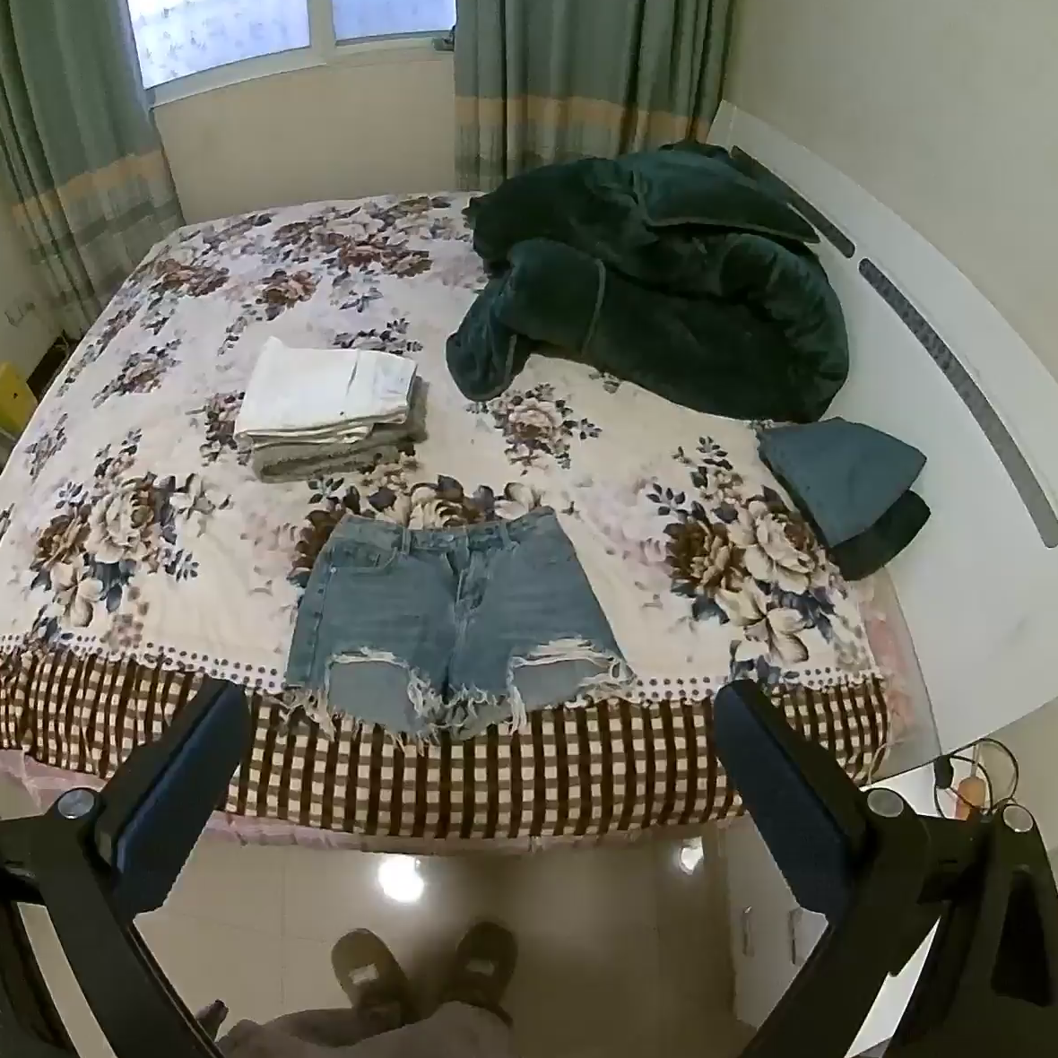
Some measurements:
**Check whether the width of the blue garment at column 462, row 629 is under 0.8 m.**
Yes.

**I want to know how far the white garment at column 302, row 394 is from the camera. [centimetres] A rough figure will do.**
About 86 cm.

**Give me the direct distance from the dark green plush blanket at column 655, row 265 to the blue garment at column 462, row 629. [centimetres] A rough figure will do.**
About 77 cm.

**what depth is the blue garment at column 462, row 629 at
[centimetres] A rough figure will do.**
About 75 cm.

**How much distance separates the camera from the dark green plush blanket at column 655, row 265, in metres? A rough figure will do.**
About 0.95 m.

